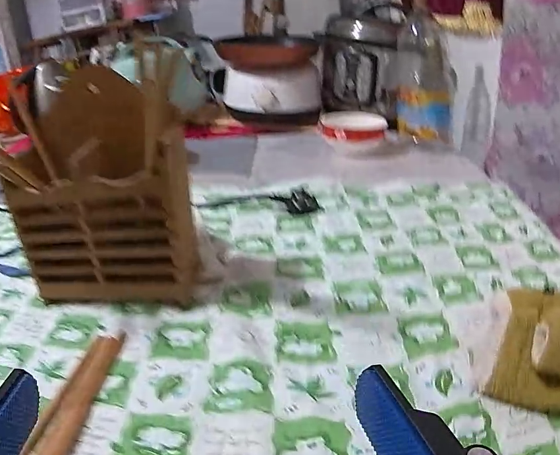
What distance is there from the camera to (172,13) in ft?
6.561

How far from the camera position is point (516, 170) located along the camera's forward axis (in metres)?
0.600

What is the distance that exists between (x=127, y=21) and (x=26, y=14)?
916 mm

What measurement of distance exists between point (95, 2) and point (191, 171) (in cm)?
174.5

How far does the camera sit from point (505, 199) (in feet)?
1.629

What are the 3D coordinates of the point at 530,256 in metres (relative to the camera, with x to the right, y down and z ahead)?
(0.274, 0.024, 0.377)

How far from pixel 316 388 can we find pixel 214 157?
0.560 m

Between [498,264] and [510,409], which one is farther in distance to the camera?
[498,264]

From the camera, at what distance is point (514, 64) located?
0.535 metres

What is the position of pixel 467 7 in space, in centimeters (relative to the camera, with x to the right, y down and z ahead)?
(33.2, -36.6, 55.7)

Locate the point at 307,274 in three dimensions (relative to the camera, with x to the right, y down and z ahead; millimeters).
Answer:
(24, 41, 355)

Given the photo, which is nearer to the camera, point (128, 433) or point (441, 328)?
point (128, 433)

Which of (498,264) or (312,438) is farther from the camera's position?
(498,264)

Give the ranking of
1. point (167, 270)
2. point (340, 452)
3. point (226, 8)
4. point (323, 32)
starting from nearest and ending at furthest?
point (340, 452) → point (167, 270) → point (323, 32) → point (226, 8)

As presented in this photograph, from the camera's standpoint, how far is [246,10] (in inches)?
84.47

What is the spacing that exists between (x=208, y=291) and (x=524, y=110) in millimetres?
556

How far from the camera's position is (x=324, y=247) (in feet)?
1.322

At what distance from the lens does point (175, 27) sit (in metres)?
2.113

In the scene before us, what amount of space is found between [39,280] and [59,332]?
0.058 metres

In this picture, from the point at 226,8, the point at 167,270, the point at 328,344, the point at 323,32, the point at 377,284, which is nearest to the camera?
the point at 328,344

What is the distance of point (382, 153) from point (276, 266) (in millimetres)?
423

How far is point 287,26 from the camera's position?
2.063 m

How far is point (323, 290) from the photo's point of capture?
0.334m
